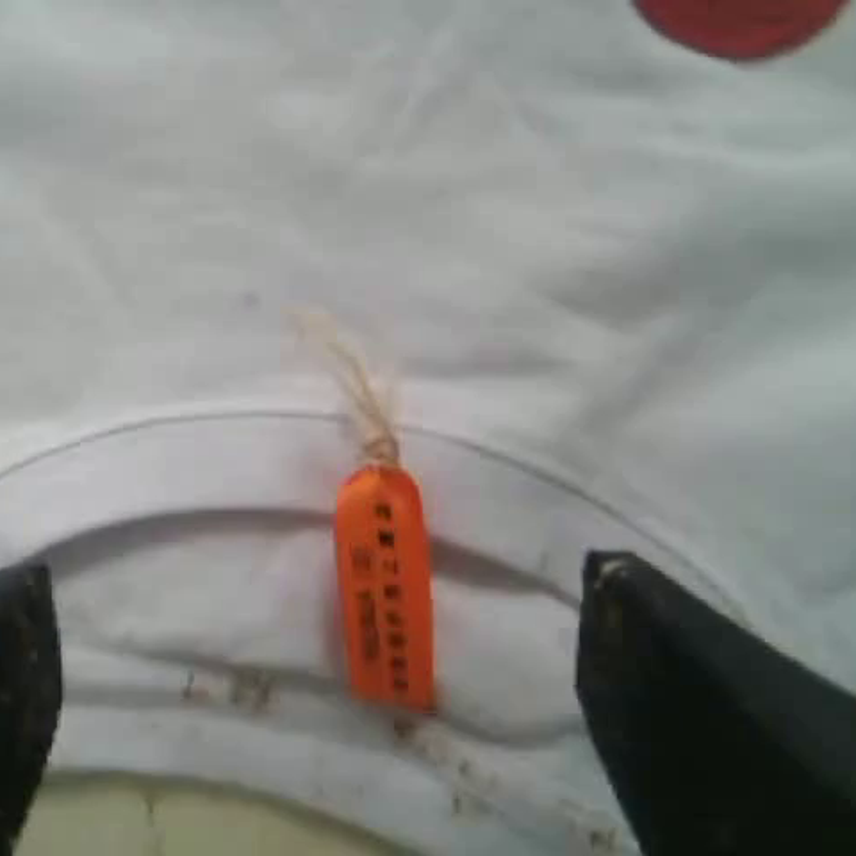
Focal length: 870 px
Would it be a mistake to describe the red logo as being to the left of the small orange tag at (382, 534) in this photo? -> yes
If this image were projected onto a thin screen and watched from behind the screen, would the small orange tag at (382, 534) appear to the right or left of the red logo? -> right
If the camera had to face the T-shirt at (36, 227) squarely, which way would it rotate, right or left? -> left
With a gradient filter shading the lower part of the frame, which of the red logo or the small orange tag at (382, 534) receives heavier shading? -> the small orange tag
